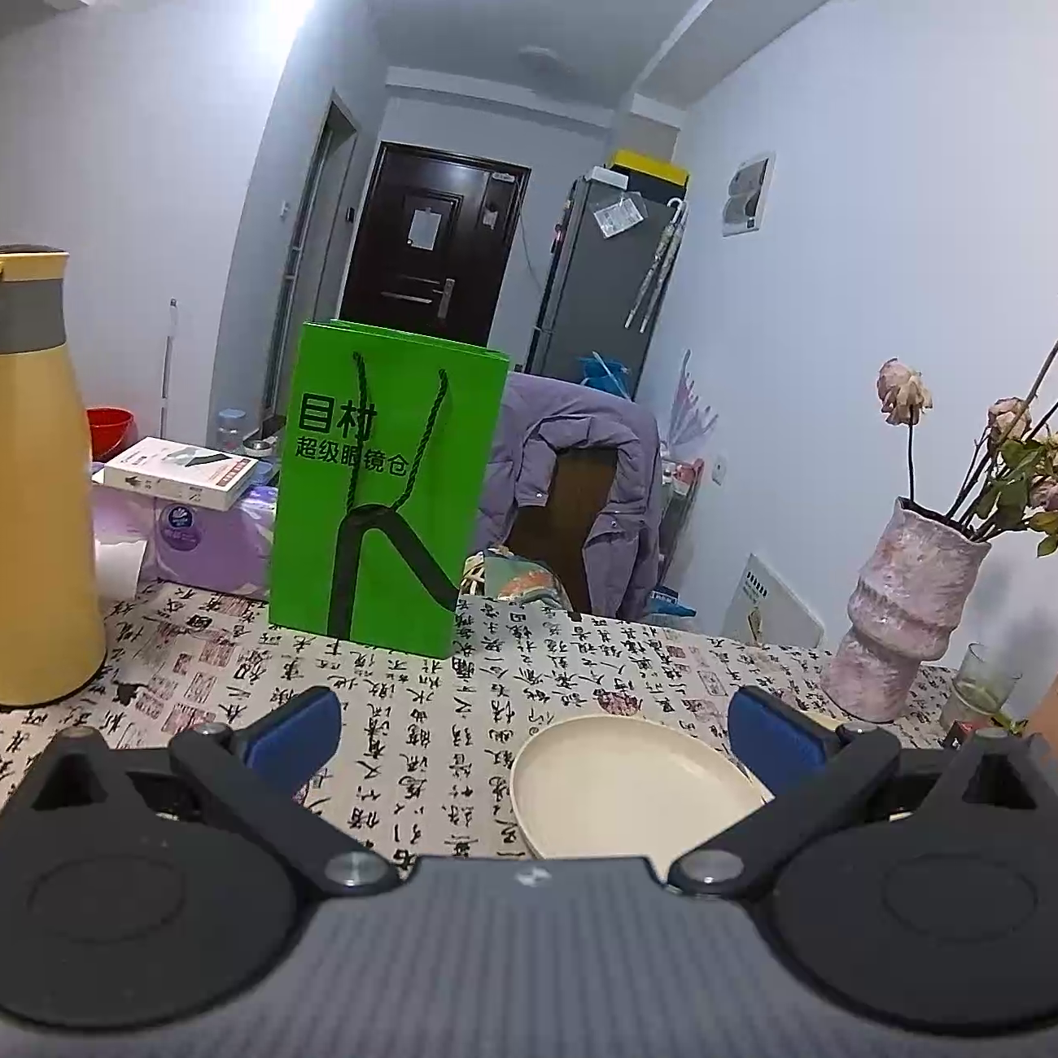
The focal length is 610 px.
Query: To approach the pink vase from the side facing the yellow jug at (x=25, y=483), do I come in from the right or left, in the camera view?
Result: Left
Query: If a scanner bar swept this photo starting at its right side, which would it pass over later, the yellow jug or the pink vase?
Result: The yellow jug
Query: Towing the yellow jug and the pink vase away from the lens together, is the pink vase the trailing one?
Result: No
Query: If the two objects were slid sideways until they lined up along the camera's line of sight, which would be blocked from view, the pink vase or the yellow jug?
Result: The pink vase
